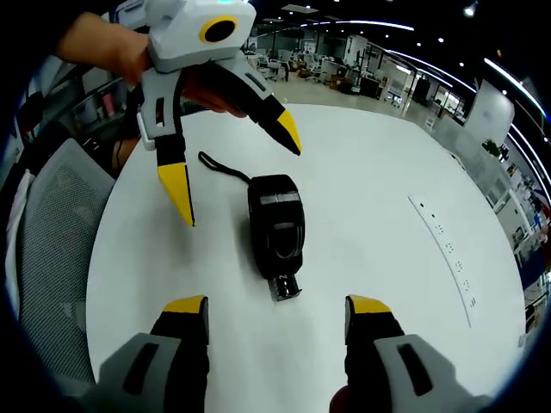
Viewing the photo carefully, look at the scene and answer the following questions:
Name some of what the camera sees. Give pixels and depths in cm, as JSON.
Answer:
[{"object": "tape measure", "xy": [277, 225], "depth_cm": 14.3}]

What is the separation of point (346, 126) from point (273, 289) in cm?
47.4

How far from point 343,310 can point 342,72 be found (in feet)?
17.591

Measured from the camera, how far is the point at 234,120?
0.420m

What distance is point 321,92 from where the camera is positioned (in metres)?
3.272

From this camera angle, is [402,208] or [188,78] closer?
[188,78]

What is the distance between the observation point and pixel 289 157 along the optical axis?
1.070 feet

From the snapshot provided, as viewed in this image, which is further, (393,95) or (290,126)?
(393,95)

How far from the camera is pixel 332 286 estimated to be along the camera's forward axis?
18.5 centimetres

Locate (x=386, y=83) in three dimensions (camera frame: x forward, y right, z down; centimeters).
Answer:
(356.7, 306.5, -366.4)

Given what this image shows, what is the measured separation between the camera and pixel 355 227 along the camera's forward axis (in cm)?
23.8

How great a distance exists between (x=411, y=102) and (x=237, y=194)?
622.9 centimetres

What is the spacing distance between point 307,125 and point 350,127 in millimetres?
134

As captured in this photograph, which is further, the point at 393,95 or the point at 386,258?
the point at 393,95

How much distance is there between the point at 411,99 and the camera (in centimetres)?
362.5

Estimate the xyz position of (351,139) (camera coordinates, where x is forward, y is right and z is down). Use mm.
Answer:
(401, 180, -179)

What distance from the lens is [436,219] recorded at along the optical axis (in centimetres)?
26.1

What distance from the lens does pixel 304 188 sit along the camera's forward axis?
0.908ft
